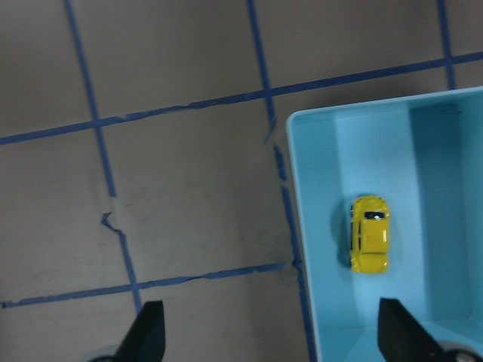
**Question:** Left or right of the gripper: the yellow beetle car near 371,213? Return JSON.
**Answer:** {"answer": "right"}

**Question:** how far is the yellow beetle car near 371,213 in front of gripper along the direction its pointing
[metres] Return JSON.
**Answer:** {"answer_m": 0.283}

